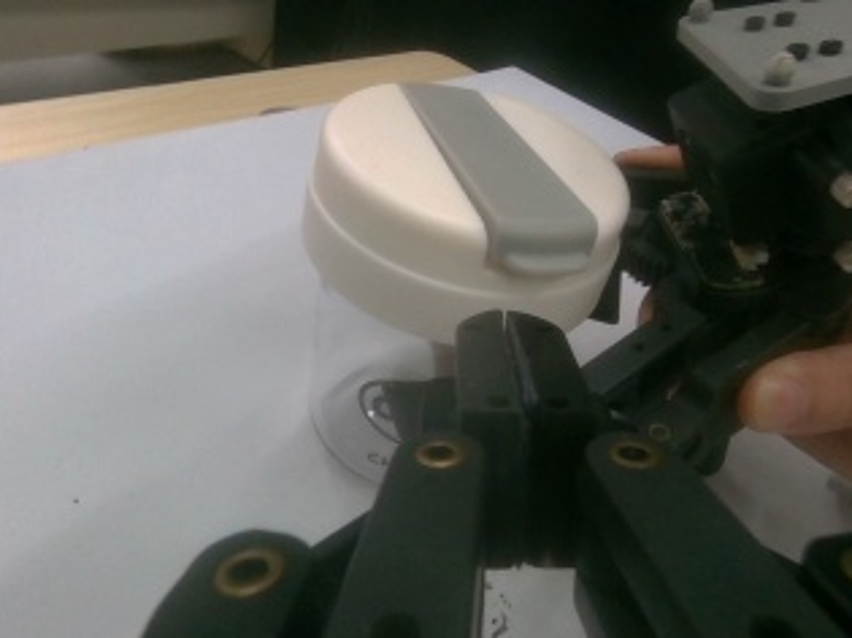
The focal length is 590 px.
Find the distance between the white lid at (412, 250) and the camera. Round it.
5 inches

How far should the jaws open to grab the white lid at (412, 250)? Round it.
3 inches

